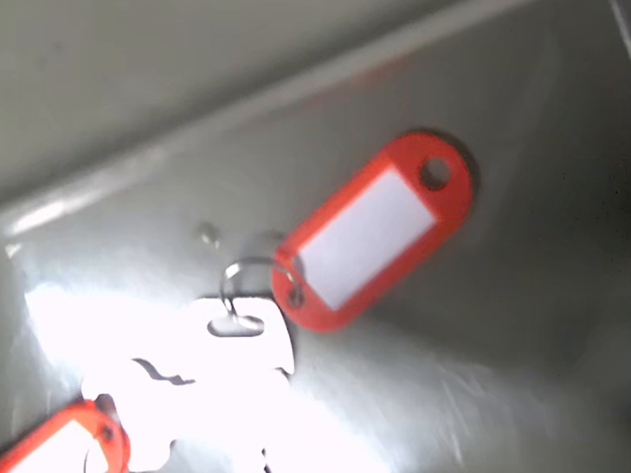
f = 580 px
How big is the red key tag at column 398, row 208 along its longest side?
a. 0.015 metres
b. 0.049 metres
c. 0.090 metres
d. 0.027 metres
b
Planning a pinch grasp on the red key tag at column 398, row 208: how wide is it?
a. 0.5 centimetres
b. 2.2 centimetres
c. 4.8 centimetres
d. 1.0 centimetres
b
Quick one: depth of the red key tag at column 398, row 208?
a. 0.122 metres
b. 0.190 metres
a
